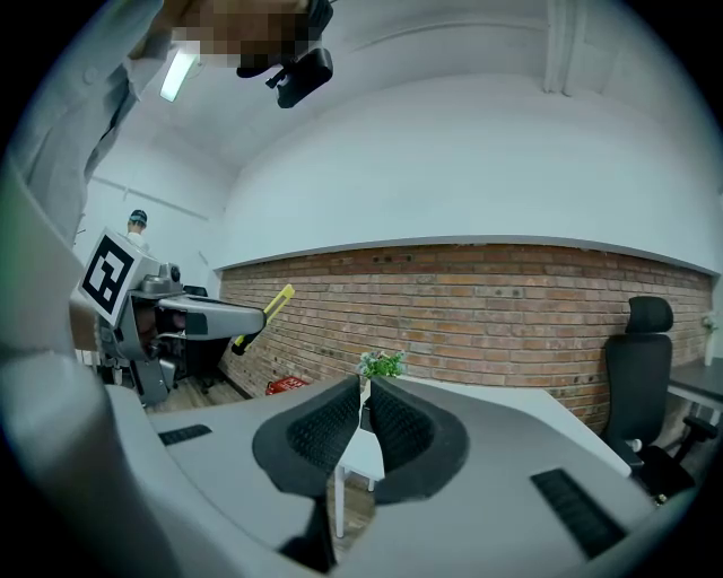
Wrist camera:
What is the distance between the camera and the spot at (240, 229)?
Options: 0.4m | 1.8m | 3.7m | 0.9m
Answer:
1.8m
What is the distance between the camera and the spot at (511, 206)?
Options: 0.4m | 0.3m | 0.6m
Answer:
0.6m
What is the distance between the camera and the spot at (318, 271)?
Options: 0.7m | 2.2m | 1.3m
Answer:
1.3m
